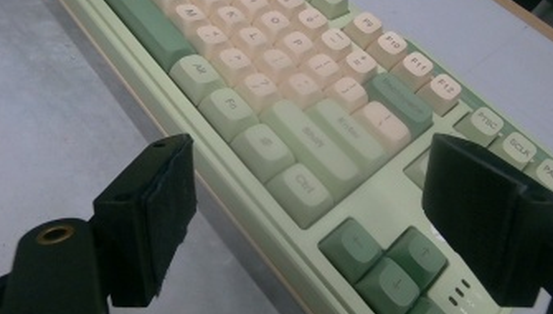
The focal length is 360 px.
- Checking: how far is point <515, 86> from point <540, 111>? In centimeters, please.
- ~2.7 cm.
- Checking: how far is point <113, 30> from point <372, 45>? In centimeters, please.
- ~13.6 cm.
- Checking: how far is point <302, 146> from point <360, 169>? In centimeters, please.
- ~2.7 cm.
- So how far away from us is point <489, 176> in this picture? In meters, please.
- ~0.077 m.
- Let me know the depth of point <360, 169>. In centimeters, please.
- ~15.2 cm.
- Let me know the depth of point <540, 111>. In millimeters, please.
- ~270 mm.
